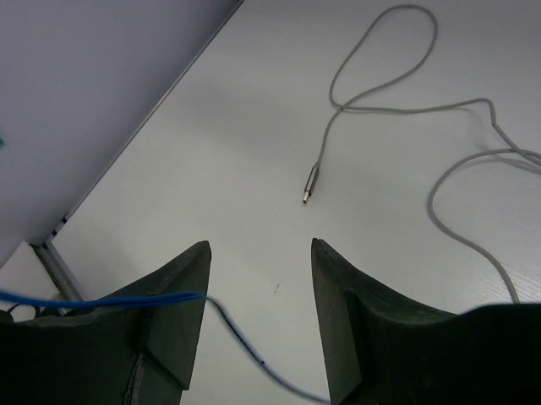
The approach depth from the fingertips to the small plug is about 8.3 inches.
Compared with the fingertips, the small plug sits off to the side by 2.3 inches right.
